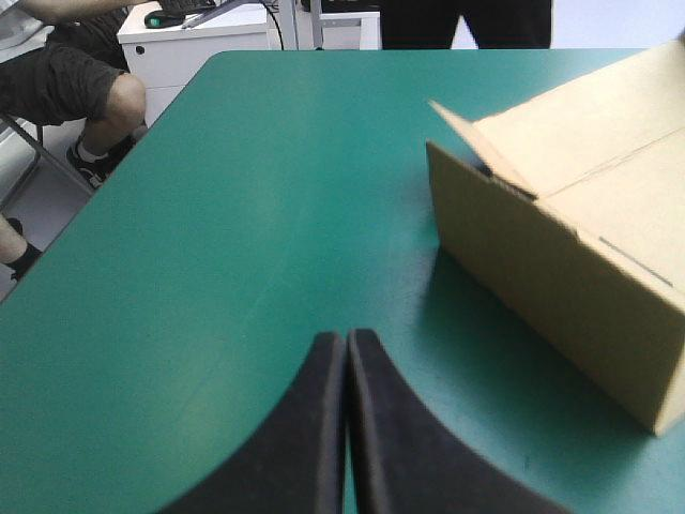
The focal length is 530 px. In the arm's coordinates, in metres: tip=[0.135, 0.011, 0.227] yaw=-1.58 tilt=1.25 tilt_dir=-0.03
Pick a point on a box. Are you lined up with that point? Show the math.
Box: at (567, 278)
Spot straight below the gripper: below the image
Gap right in the image: about 0.126 m
Gap up in the image: about 0.128 m
Image right, in the arm's axes = (cos(yaw), sin(yaw)) = (cos(-1.58), sin(-1.58)) = (-0.009, -1.000)
Image up, in the arm's axes = (-sin(yaw), cos(yaw)) = (1.000, -0.009)
Move = gap right * image right + gap up * image up = 0.126 * (-0.009, -1.000) + 0.128 * (1.000, -0.009) = (0.127, -0.127) m
Target = tip + move = (0.135, 0.011) + (0.127, -0.127) = (0.262, -0.116) m
Length of the move = sqrt(0.127^2 + (-0.127)^2) = 0.180 m
Lined up (within 0.02 m)? 0.180 >= 0.02, so no
